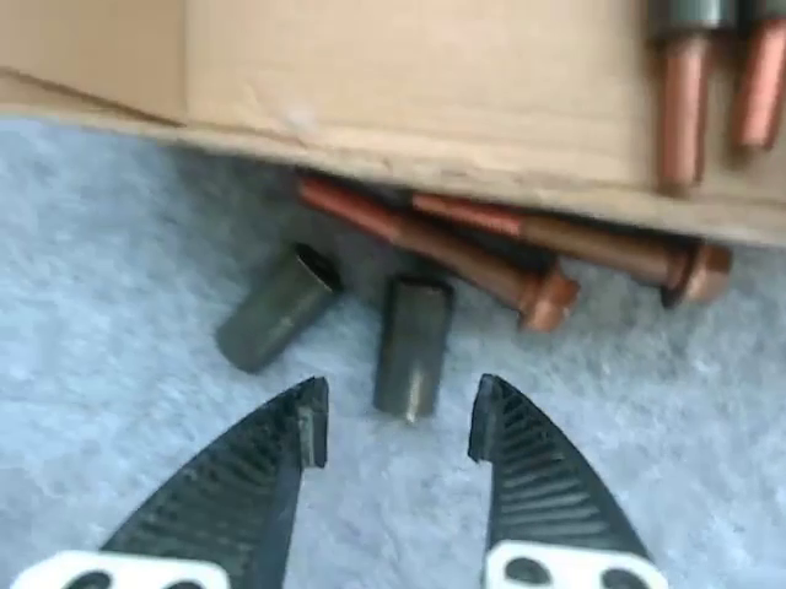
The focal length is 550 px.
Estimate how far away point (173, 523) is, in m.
0.082
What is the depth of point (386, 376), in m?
0.156
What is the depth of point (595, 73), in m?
0.130
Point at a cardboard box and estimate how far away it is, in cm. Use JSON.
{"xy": [369, 86], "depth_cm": 14.4}
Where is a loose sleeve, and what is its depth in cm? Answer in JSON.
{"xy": [412, 346], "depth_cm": 15.3}
